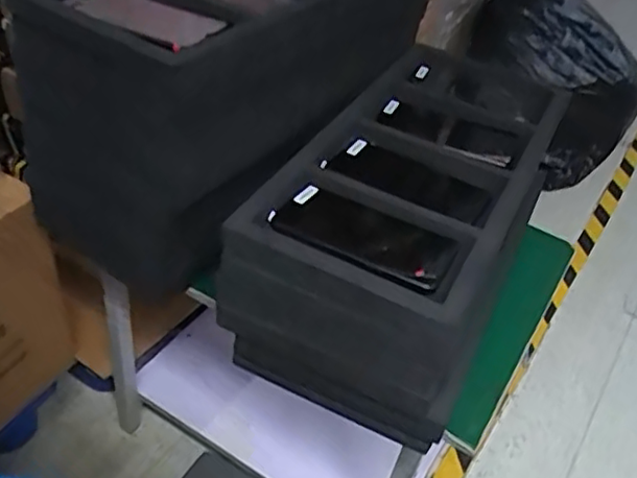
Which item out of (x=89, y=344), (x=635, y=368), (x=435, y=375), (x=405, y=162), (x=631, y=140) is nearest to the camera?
(x=435, y=375)

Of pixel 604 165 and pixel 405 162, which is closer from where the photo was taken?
pixel 405 162

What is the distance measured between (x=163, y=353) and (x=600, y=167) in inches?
56.15

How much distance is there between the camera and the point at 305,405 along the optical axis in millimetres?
1080

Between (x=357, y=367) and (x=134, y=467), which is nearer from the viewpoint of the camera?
(x=357, y=367)

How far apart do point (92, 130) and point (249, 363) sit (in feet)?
0.926

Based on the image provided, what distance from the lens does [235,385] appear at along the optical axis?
44.64 inches

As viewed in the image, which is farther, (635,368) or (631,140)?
(631,140)

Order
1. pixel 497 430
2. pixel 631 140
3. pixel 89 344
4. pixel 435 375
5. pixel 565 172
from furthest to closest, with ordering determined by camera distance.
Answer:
pixel 631 140, pixel 565 172, pixel 497 430, pixel 89 344, pixel 435 375

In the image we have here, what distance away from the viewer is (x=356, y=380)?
60.7 centimetres

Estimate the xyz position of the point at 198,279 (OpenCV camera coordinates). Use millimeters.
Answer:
(-136, 46, 750)

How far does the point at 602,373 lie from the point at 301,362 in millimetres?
1009

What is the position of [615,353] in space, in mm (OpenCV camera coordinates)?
(651, 251, 1449)

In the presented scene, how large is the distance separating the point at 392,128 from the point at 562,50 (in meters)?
1.443

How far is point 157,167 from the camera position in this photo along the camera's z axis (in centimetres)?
62.4

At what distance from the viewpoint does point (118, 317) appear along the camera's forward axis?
3.189 ft

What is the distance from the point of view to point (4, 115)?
1.169 meters

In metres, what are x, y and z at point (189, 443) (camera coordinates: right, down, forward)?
(-0.230, 0.363, 1.177)

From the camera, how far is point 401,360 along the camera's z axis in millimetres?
567

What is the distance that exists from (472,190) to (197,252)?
284 mm

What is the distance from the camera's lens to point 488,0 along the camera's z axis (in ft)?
7.075

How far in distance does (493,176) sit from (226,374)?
25.52 inches

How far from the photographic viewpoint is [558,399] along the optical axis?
134.3 cm
